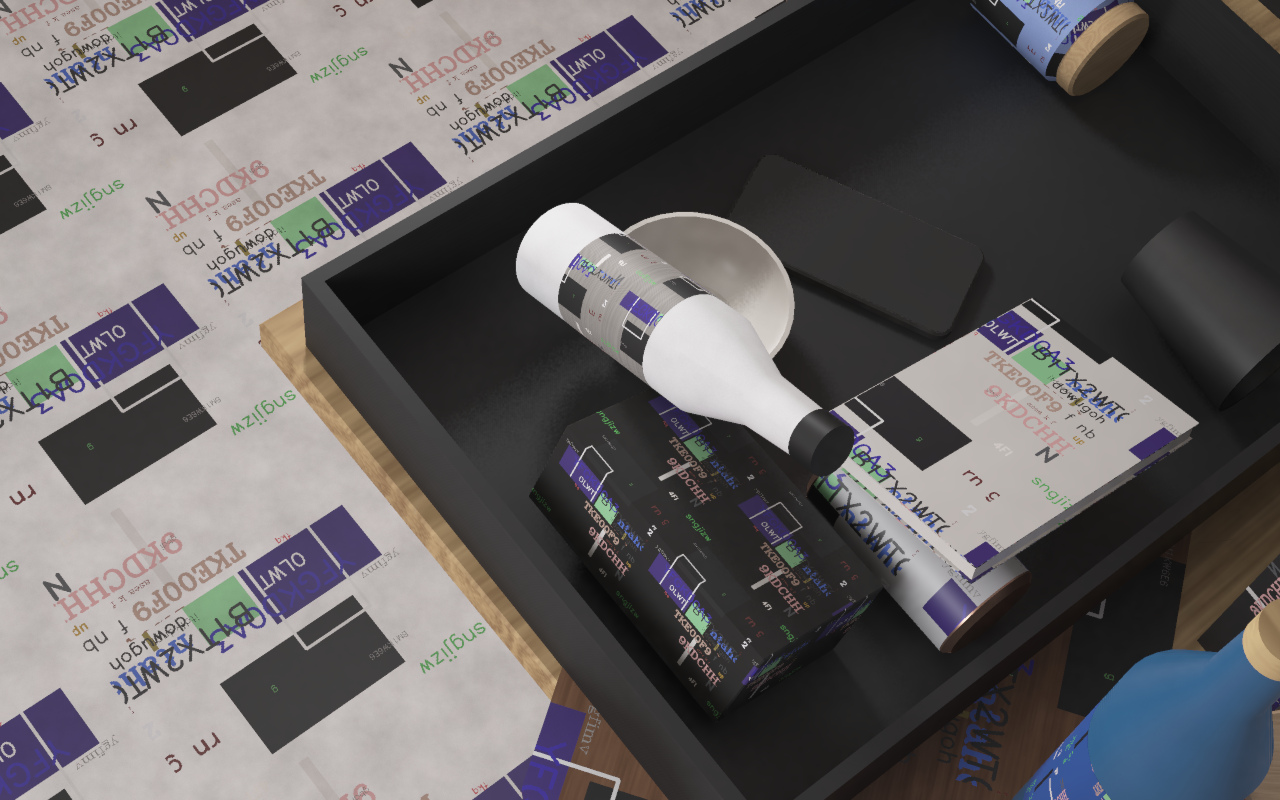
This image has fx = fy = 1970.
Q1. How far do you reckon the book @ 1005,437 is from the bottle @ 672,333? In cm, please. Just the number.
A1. 19.8

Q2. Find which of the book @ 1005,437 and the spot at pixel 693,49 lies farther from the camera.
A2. spot at pixel 693,49

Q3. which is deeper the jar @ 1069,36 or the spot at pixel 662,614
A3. jar @ 1069,36

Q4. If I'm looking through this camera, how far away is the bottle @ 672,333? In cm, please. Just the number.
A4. 103.4

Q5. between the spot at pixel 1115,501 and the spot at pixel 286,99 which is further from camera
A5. spot at pixel 286,99

